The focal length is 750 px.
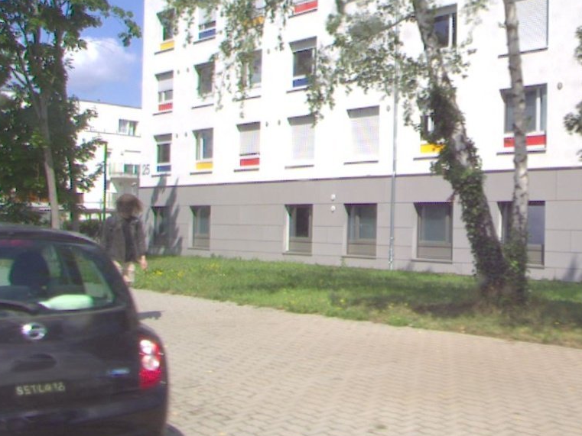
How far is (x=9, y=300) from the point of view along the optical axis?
470cm

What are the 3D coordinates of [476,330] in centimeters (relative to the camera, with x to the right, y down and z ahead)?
(235, 139, 934)

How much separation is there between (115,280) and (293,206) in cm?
2476

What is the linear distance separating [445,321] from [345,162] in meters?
17.2

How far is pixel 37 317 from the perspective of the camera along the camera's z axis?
441cm

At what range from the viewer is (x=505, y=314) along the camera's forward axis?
10.6 metres

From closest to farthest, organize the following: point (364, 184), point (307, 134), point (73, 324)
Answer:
point (73, 324), point (364, 184), point (307, 134)

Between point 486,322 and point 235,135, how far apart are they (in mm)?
23476

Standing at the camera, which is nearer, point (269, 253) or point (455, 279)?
point (455, 279)

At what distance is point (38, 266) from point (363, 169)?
21.2 m

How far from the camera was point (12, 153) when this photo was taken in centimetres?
2694

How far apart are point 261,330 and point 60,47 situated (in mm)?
18025

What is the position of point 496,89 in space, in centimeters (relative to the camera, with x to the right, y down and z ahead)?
(609, -369, 2163)

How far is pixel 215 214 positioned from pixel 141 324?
28.8m

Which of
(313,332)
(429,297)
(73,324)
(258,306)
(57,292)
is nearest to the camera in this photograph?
(73,324)

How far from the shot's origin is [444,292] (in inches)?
582

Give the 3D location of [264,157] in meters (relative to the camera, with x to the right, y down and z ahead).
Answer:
(-0.95, -2.32, 30.86)

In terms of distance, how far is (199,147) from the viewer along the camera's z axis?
35.2m

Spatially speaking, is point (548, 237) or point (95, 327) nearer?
point (95, 327)

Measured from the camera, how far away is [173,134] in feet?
120

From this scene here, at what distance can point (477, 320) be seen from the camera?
10359mm

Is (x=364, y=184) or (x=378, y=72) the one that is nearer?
(x=378, y=72)

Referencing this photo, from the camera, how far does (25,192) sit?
28075mm
